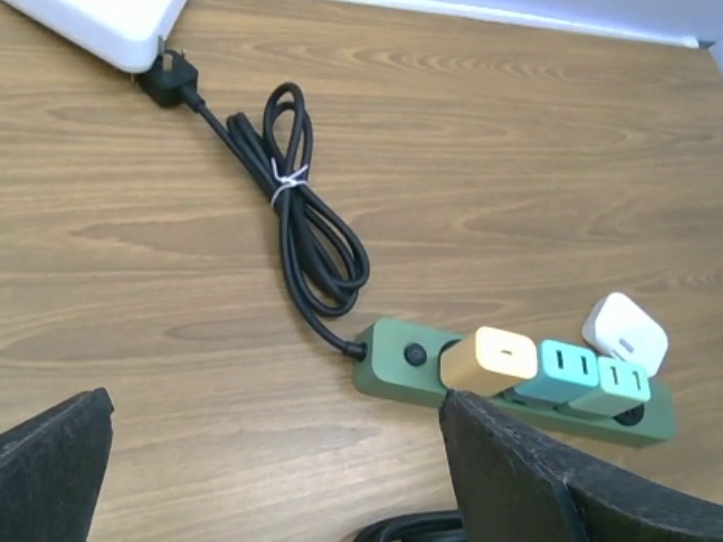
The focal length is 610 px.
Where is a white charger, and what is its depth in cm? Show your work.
Location: (622, 333)
Edge pixels: (593, 310), (663, 357)
Size in pixels = sqrt((663 - 593)^2 + (357 - 310)^2) = 84 px
Real size ≈ 6.9 cm
Distance from the camera = focal length * real size / size in pixels = 610 * 6.9 / 84 = 50.1 cm
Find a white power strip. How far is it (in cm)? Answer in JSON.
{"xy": [115, 3], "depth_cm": 40.0}
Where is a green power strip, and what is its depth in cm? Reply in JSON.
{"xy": [397, 373], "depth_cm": 38.7}
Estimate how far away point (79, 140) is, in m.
0.406
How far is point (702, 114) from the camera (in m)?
0.667
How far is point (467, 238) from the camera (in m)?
0.487
